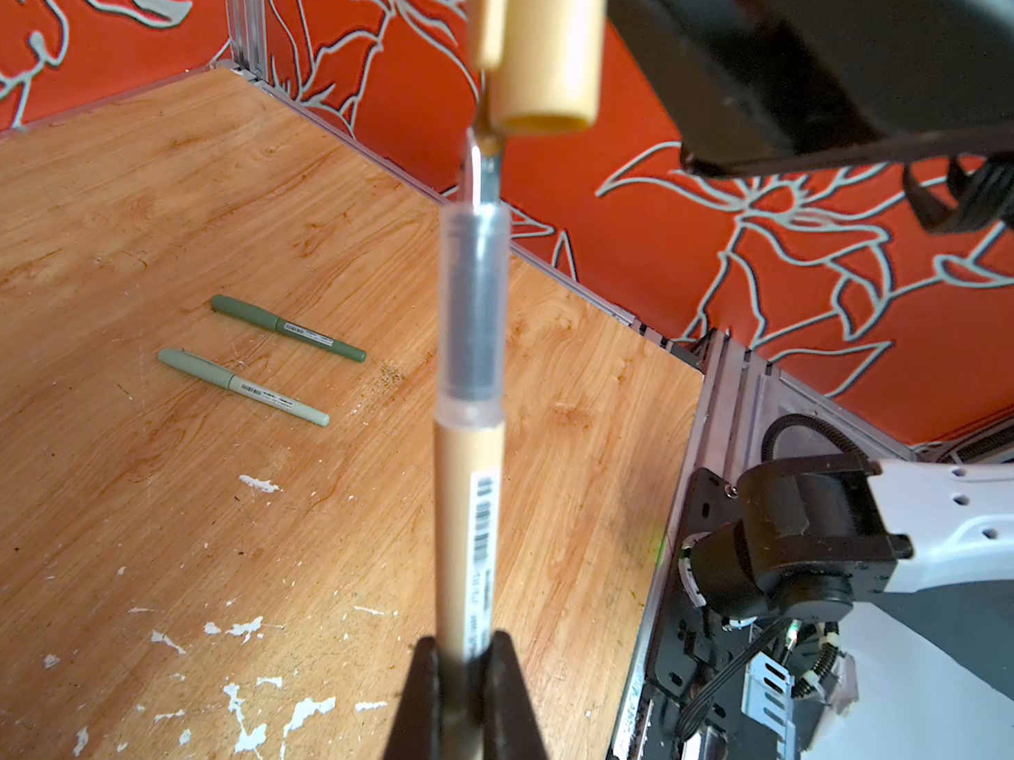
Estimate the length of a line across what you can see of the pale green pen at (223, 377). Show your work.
True size ≈ 14.1 cm
Edges: (159, 352), (329, 420)
Size in the image = √((329 - 159)² + (420 - 352)²) = 183 px
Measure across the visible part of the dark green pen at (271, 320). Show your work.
True size ≈ 14.0 cm
Edges: (211, 299), (366, 355)
Size in the image = √((366 - 211)² + (355 - 299)²) = 165 px
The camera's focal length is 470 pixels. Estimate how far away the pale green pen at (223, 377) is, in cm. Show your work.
Depth = focal length × true size / size in the image = 470 × 14.1 / 183 = 36.2 cm
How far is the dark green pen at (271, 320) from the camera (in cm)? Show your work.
Depth = focal length × true size / size in the image = 470 × 14.0 / 165 = 39.9 cm
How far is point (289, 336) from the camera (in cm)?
41.0
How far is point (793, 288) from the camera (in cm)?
52.0
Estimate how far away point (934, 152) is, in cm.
7.1
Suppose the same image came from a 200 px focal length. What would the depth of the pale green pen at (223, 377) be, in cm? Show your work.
Depth = focal length × true size / size in the image = 200 × 14.1 / 183 = 15.4 cm
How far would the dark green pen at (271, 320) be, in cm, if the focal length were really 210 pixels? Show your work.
Depth = focal length × true size / size in the image = 210 × 14.0 / 165 = 17.8 cm
